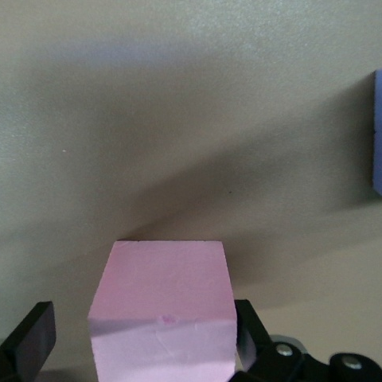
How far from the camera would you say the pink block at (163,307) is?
About 12.8 cm.
